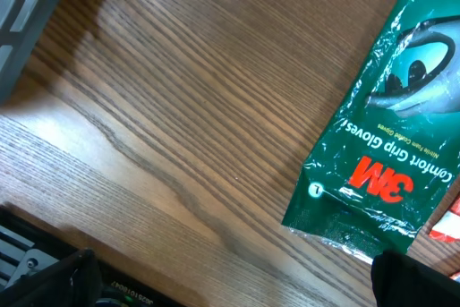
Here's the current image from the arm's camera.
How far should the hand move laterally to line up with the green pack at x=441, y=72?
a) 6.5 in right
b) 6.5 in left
a
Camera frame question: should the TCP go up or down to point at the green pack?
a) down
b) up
b
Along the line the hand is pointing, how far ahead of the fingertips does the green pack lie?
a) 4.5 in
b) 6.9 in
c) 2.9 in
b
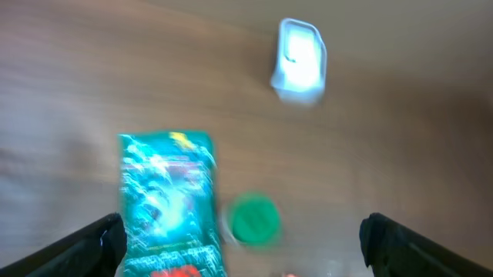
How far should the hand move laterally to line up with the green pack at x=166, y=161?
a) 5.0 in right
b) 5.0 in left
b
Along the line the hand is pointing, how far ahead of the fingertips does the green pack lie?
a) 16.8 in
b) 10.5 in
b
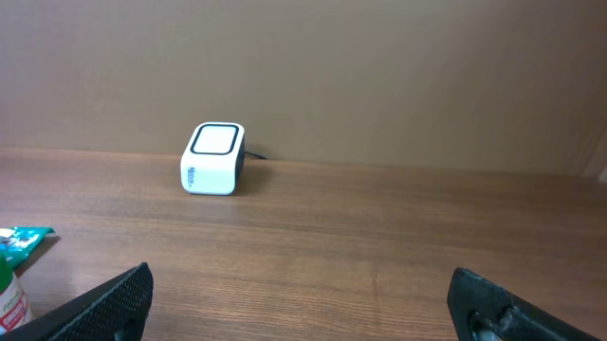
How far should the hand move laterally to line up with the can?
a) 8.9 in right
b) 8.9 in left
b
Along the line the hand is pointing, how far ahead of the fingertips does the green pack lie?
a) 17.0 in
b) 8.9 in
b
